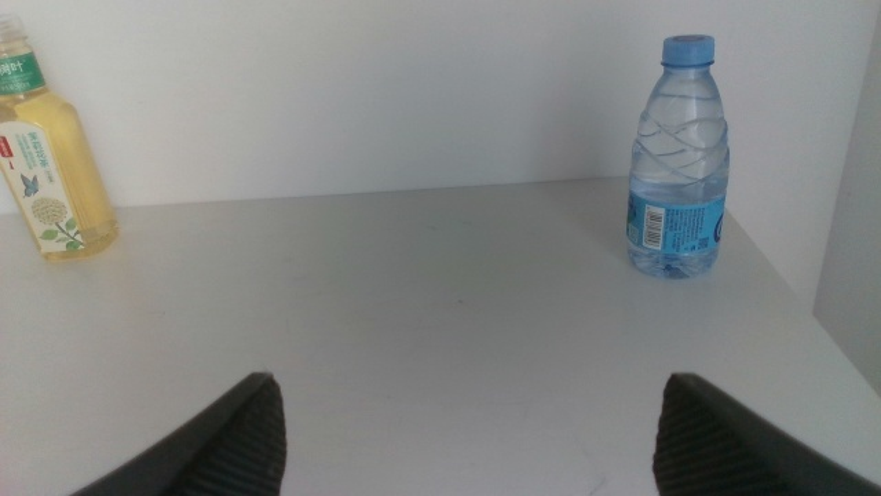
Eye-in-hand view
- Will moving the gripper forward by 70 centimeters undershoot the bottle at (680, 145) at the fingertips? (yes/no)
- no
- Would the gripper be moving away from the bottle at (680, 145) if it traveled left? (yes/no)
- yes
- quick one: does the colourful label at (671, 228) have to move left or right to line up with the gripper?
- left
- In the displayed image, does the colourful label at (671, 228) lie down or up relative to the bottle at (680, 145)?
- down
